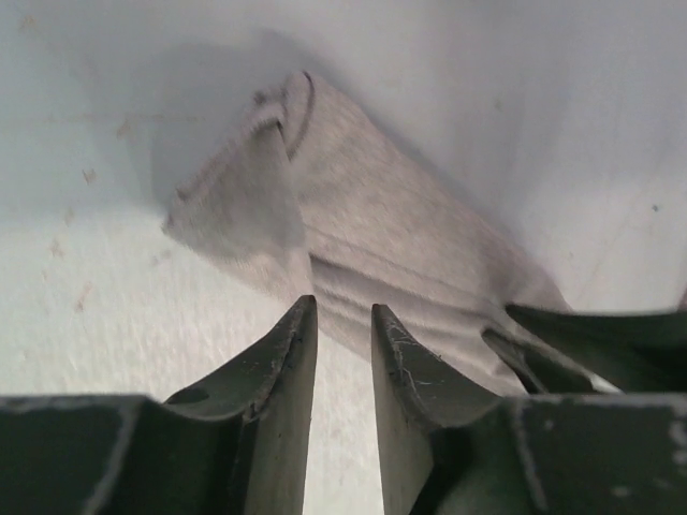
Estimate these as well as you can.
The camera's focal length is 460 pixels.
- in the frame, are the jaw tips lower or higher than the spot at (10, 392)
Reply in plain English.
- The jaw tips are higher in the frame.
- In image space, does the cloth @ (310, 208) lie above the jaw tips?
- Yes.
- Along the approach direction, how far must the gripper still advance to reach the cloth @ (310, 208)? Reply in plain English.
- Looks like 0.06 metres.
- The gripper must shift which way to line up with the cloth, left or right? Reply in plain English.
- For the cloth, it's left.
